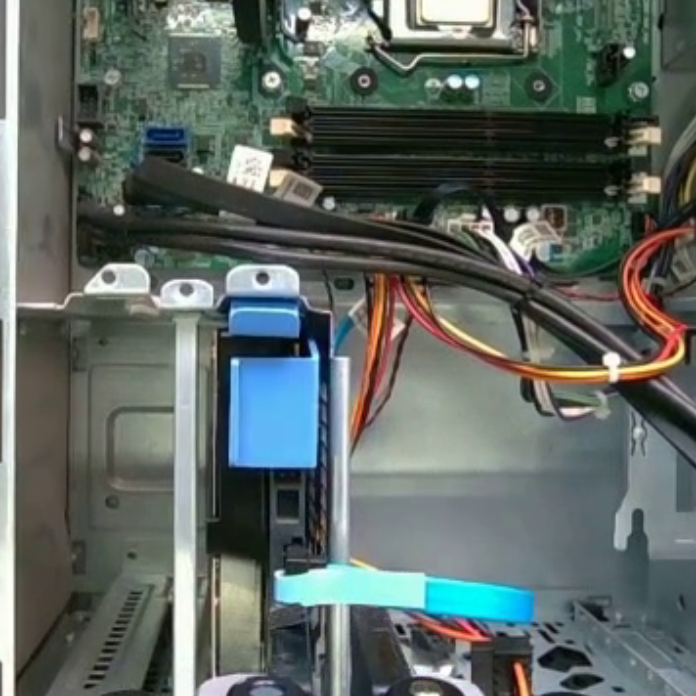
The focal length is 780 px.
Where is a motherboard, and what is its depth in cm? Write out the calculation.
Location: (343, 32)
Opposite edges: (77, 62), (652, 62)
Apparent span = 652 - 77 = 575 px
True span: about 24.6 cm
Depth = focal length * true span / apparent span = 780 * 24.6 / 575 = 33.4 cm
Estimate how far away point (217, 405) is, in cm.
18.7
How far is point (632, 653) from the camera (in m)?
0.282
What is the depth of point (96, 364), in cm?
33.3
